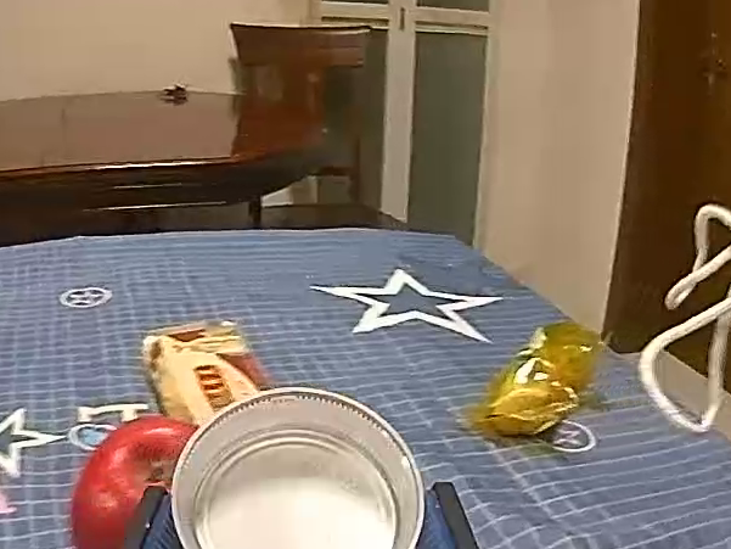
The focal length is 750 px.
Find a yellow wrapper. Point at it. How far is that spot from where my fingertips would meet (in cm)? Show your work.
Where the fingertips would meet: pixel (297, 510), depth ≈ 13.1 cm
Yellow wrapper: pixel (532, 395), depth ≈ 40.4 cm
Ahead = object depth - fingertip depth = 40.4 - 13.1 = 27.3 cm
Right of the fingertips ≈ 13.1 cm
Down from the fingertips ≈ 1.0 cm
Total distance = √(ahead² + right² + down²) = √(27.3² + 13.1² + 1.0²) = 30.3 cm
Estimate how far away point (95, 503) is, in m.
0.27
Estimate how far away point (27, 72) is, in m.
1.99
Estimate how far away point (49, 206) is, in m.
1.04
